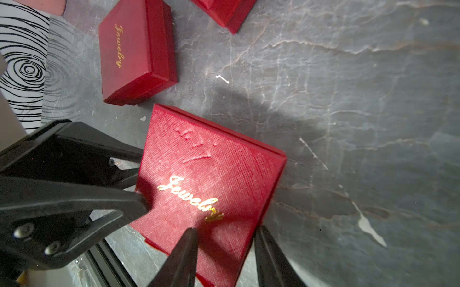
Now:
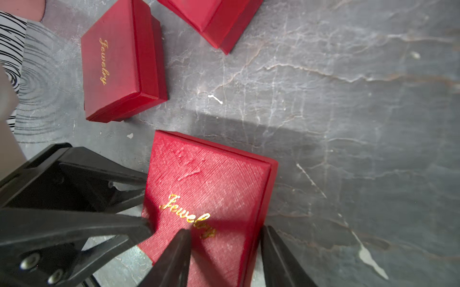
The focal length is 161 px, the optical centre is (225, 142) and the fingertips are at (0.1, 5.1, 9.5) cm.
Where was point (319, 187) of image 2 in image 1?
[321, 160]
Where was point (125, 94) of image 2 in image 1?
[138, 75]
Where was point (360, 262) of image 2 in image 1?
[359, 230]
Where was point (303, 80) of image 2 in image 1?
[308, 55]
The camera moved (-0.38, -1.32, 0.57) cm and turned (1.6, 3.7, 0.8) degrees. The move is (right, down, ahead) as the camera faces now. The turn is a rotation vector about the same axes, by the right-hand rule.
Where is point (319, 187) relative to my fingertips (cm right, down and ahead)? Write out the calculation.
In image 1: (321, 160)
Lens distortion: small
Corrected for the turn = (321, 160) rotated by (-1.6, -3.7, -0.8) degrees = (308, 163)
Shift in y = 163 - 187 = -24 px
Pixels from centre = 163 - 142 = 21 px
Depth = (focal length * move down - pixels from centre * move ahead) / shift = (161 * (-1.32) - 21 * 0.57) / (-24) = (-212.52 - 11.97) / (-24) = -224.49 / (-24) = 9.4 cm
Right of the camera ~ 5.5 cm
Down from the camera ~ 2.4 cm
Offset = (right, down, depth) - fingertips = (5.5, 2.4, 9.4) - (0.1, 5.1, 9.5) = (5.4, -2.7, -0.1) cm
If I closed now, would that point be between the fingertips? no
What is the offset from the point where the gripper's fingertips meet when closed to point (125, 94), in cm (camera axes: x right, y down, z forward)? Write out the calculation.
In image 1: (138, 75)
Lens distortion: small, but non-square pixels can throw off triangulation
Depth by eye ~ 13.0 cm
Right of the camera ~ -8.1 cm
Down from the camera ~ -3.6 cm
Offset = (right, down, depth) - fingertips = (-8.1, -3.6, 13.0) - (0.1, 5.1, 9.5) = (-8.2, -8.7, 3.5) cm
If I closed now, would that point be between the fingertips? no
